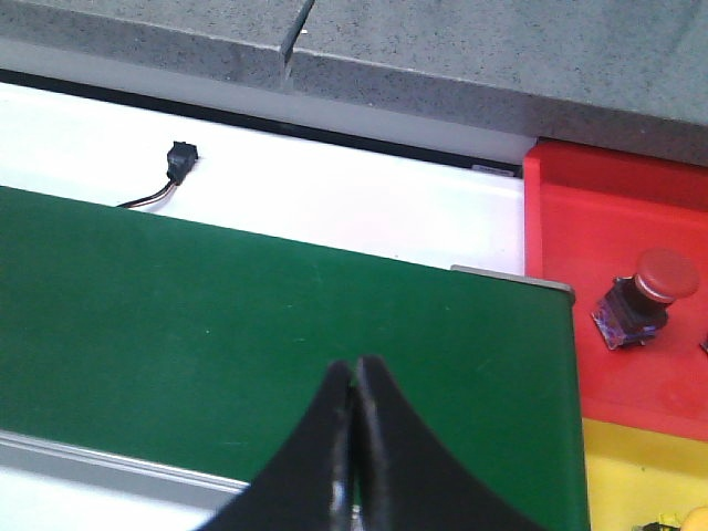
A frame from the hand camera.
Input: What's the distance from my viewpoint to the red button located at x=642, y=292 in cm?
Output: ~35.2 centimetres
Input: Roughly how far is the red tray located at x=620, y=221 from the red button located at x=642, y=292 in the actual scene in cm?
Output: ~13.7 centimetres
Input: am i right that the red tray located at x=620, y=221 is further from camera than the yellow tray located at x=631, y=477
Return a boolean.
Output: True
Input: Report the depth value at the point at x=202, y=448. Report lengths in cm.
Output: ~26.9 centimetres
